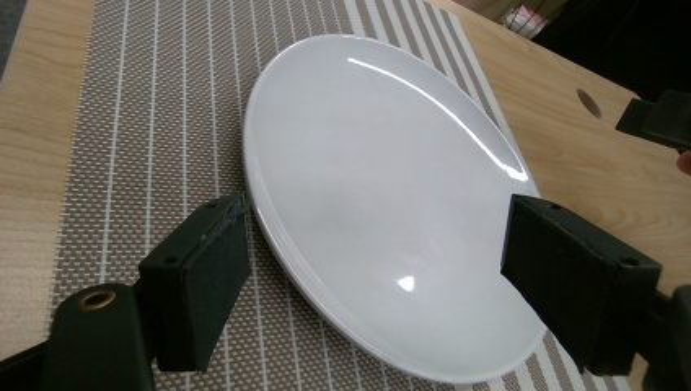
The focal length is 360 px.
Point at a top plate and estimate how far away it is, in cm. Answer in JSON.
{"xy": [387, 171], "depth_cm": 20.6}
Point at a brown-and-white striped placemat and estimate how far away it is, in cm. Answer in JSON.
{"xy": [178, 54], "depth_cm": 17.0}
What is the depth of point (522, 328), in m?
0.181
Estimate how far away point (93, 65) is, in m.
0.146
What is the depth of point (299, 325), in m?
0.140
